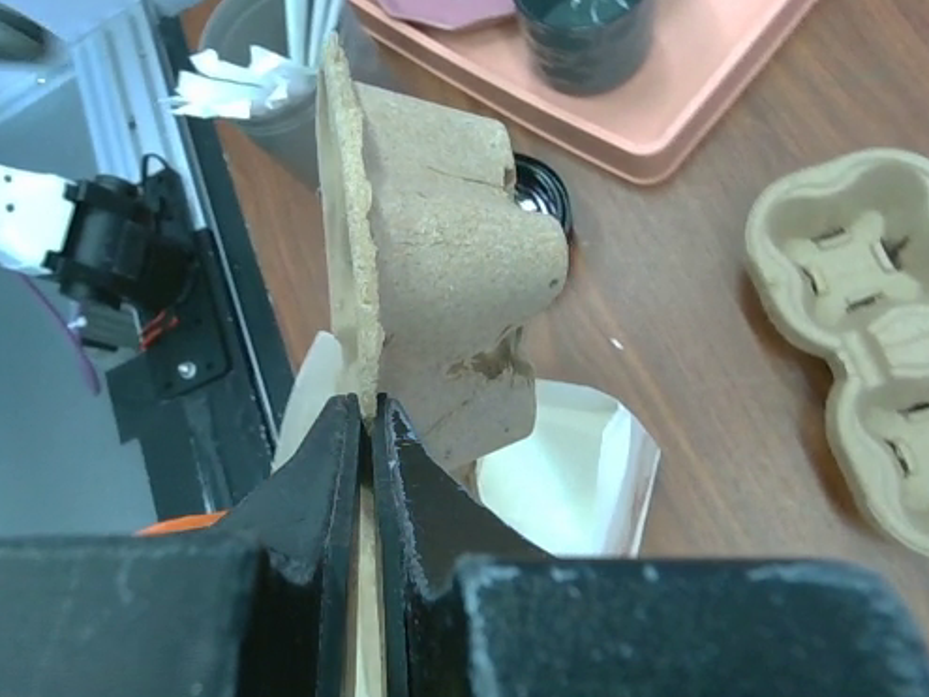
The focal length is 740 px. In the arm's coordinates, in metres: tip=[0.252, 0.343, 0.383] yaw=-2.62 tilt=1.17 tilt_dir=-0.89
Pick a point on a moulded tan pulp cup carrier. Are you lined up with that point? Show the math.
Moulded tan pulp cup carrier: at (440, 256)
Going straight down, the gripper lands at: (566, 480)
Error right in the picture ≈ 0.016 m (measured in the arm's xy plane; from this camera angle, the point appears left of the landing spot)
Error up in the picture ≈ 0.029 m
Picture right, in the arm's axes = (cos(yaw), sin(yaw)) = (cos(-2.62), sin(-2.62)) = (-0.867, -0.498)
Picture up, in the arm's axes = (-sin(yaw), cos(yaw)) = (0.498, -0.867)
Move = error right × picture right + error up × picture up = 0.016 × (-0.867, -0.498) + 0.029 × (0.498, -0.867) = (0.001, -0.033) m
Target = tip + move = (0.252, 0.343) + (0.001, -0.033) = (0.253, 0.310) m
Distance to move = √(0.001² + (-0.033)²) = 0.033 m
Lined up (within 0.02 m)? 0.033 ≥ 0.02, so no
